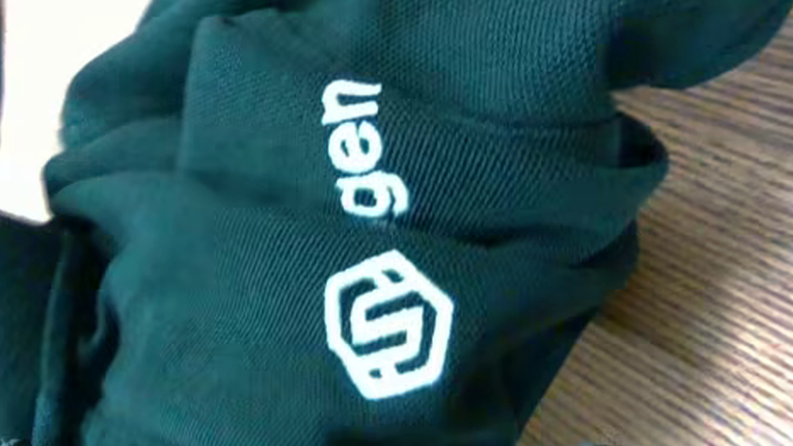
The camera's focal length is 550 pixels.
width of the small white printed logo seen at (378, 319):
22 millimeters.
